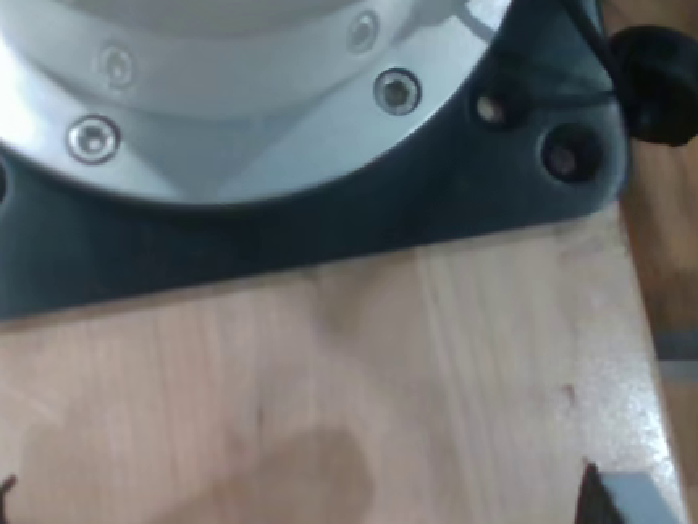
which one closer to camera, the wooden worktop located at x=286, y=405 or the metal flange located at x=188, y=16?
metal flange

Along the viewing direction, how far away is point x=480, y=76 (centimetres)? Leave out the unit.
17.7

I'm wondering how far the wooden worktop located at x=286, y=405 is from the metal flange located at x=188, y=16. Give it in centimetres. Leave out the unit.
10.4

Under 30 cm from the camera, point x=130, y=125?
Yes

